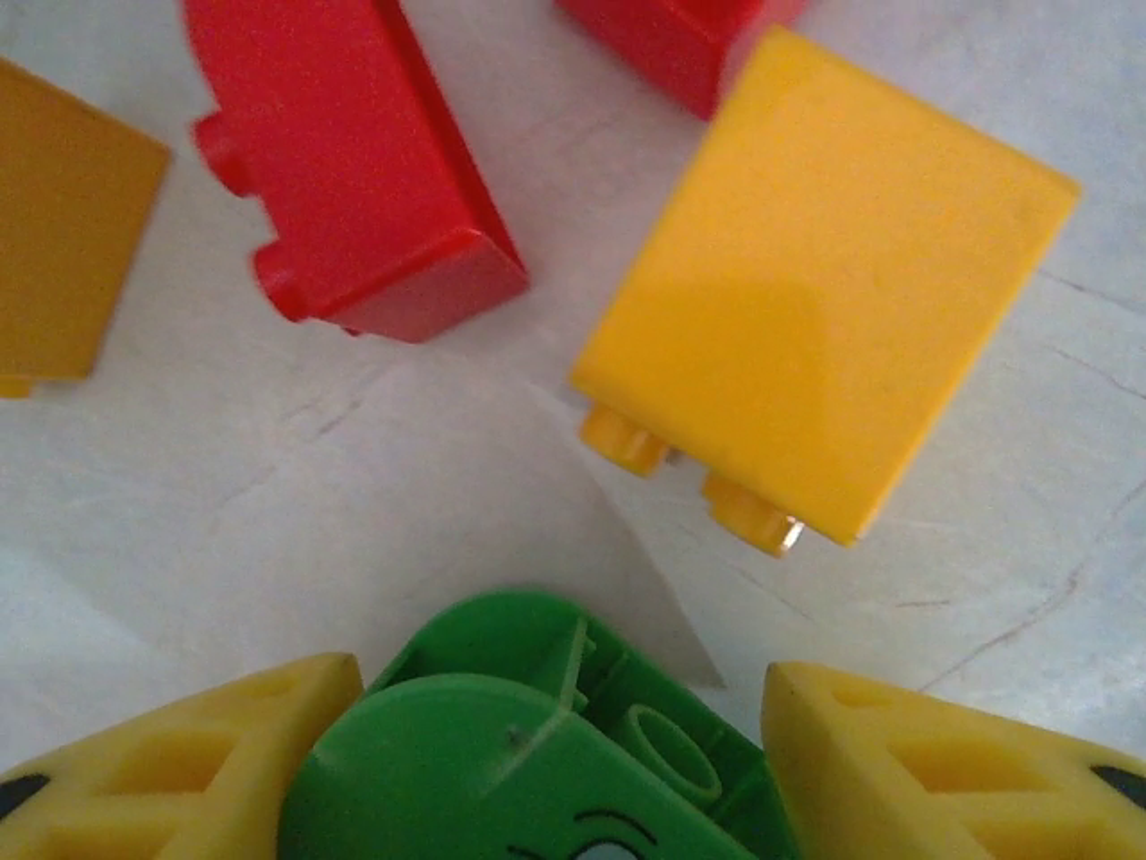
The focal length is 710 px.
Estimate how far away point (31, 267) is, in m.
0.090
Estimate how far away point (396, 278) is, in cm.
7.0
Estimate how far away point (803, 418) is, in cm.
6.5
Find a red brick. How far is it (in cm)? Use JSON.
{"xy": [360, 162], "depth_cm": 6.8}
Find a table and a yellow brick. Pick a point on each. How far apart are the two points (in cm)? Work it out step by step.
Table: pixel (360, 486), depth ≈ 10.3 cm
Yellow brick: pixel (824, 289), depth ≈ 6.4 cm
Offset across the image ≈ 5.7 cm
Depth offset = 10.3 - 6.4 = 3.9 cm
Distance = √(offset across the image² + depth offset²) = √(5.7² + 3.9²) = 6.9 cm
